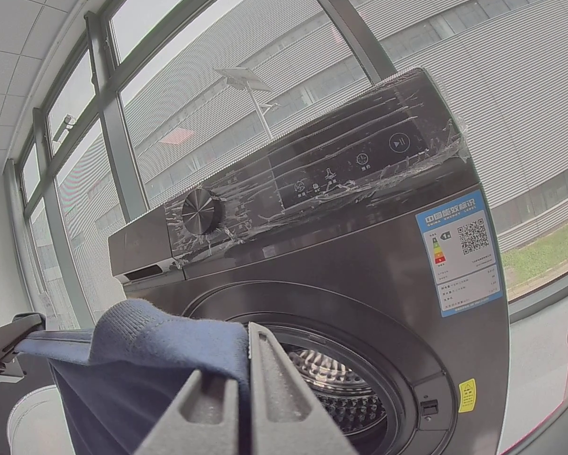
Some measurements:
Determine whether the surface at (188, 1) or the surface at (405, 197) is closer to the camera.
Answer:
The surface at (405, 197)
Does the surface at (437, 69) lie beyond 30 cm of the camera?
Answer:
Yep
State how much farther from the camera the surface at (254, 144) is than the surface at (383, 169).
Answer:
86.0 cm
